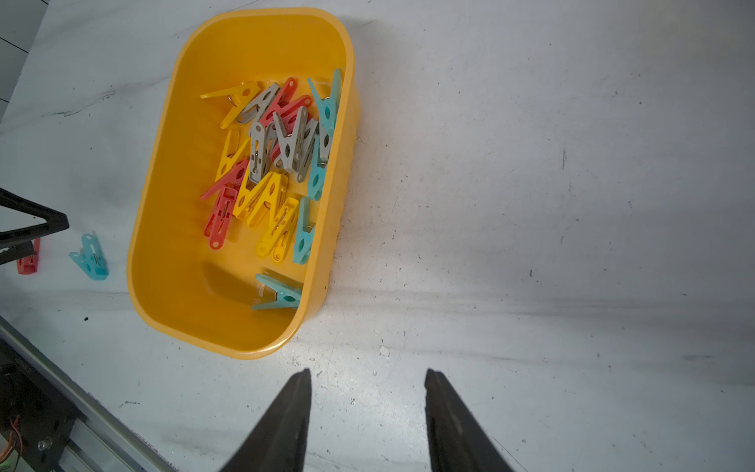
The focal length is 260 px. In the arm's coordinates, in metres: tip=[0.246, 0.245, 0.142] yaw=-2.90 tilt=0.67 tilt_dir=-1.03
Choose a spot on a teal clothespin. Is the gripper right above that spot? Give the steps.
Teal clothespin: at (287, 295)
Where the gripper would land: (406, 329)
Error right in the image ~ -0.104 m
Error up in the image ~ 0.024 m
Image right, in the arm's axes = (cos(yaw), sin(yaw)) = (cos(-2.90), sin(-2.90)) = (-0.971, -0.239)
Image up, in the arm's axes = (-sin(yaw), cos(yaw)) = (0.239, -0.971)
Move = error right * image right + error up * image up = -0.104 * (-0.971, -0.239) + 0.024 * (0.239, -0.971) = (0.107, 0.002) m
New position = tip + move = (0.246, 0.245) + (0.107, 0.002) = (0.353, 0.247) m
Distance to move = sqrt(0.107**2 + 0.002**2) = 0.107 m
Lined up (within 0.02 m)? 0.107 >= 0.02, so no
